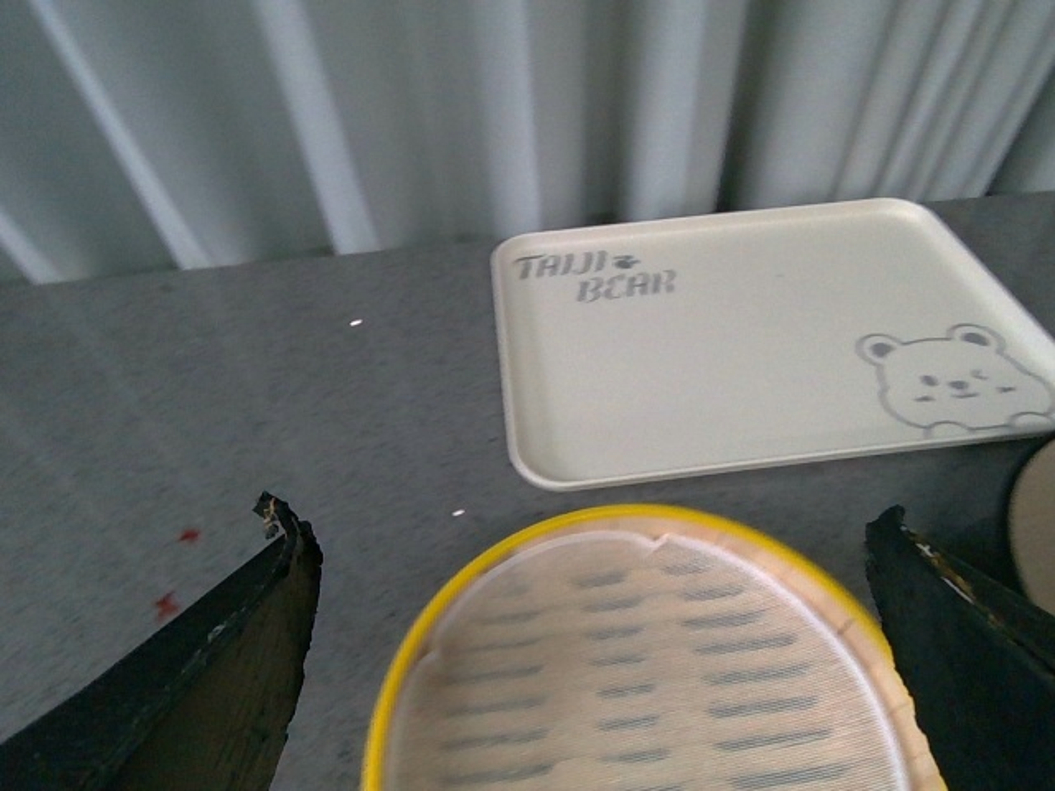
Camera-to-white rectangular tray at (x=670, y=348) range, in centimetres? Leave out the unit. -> 50.2
